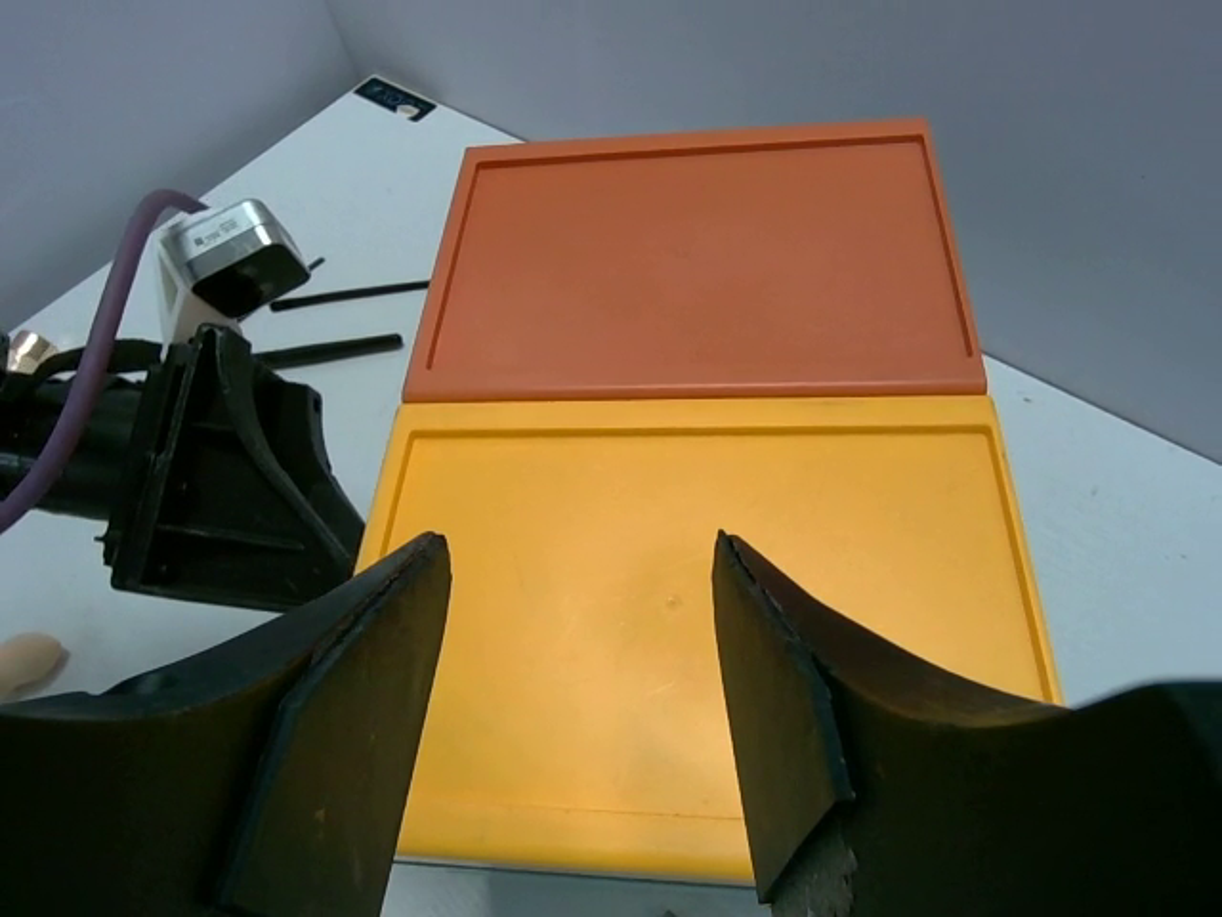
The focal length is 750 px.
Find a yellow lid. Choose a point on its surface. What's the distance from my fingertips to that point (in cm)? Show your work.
Where the fingertips would meet: pixel (580, 552), depth ≈ 14.9 cm
Yellow lid: pixel (575, 746), depth ≈ 22.8 cm
Ahead = object depth - fingertip depth = 22.8 - 14.9 = 7.9 cm
Right of the fingertips ≈ -0.5 cm
Down from the fingertips ≈ 6.8 cm
Distance = sqrt(ahead^2 + right^2 + down^2) = sqrt(7.9^2 + (-0.5)^2 + 6.8^2) = 10.4 cm
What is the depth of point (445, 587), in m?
0.15
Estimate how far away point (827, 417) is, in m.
0.27
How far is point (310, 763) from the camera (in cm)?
8.1
